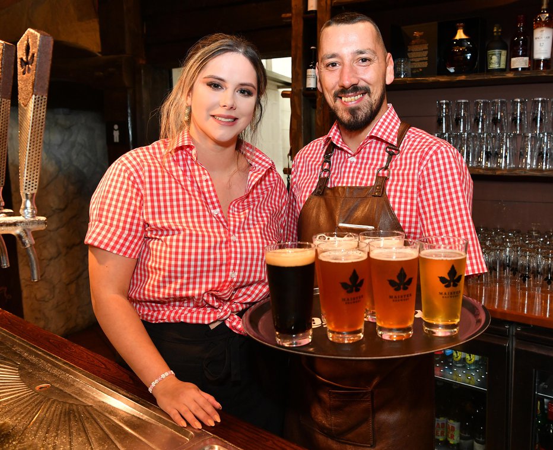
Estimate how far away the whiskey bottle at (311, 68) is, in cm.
341.4
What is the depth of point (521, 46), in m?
2.76
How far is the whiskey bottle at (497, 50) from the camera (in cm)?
285.0
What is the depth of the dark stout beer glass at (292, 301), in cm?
110.8
